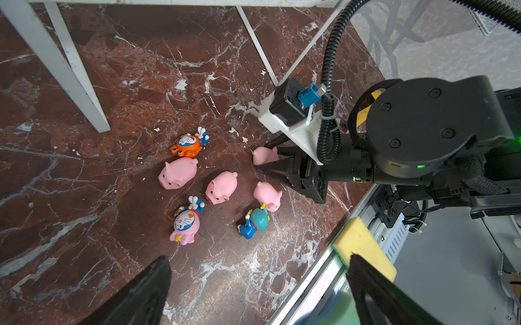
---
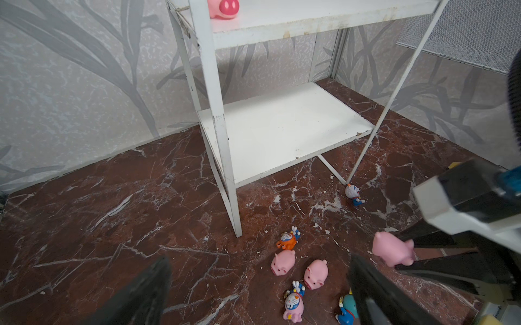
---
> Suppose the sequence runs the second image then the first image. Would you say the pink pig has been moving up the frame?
yes
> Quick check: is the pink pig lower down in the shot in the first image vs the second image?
no
